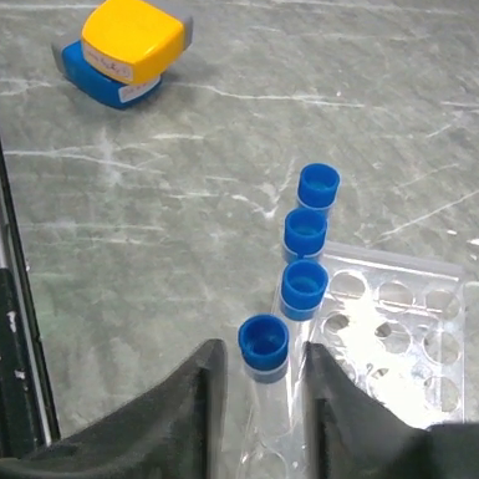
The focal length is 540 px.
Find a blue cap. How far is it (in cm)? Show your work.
Pixel: (320, 179)
Edge pixels: (312, 208), (323, 164)
Size in pixels = √((323 - 312)² + (208 - 164)²) = 45 px
Real size ≈ 1.5 cm
Distance from the camera = focal length · real size / size in pixels = 540 · 1.5 / 45 = 18.0 cm
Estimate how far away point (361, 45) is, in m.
0.355
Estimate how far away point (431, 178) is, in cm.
29.5
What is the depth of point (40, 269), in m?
0.248
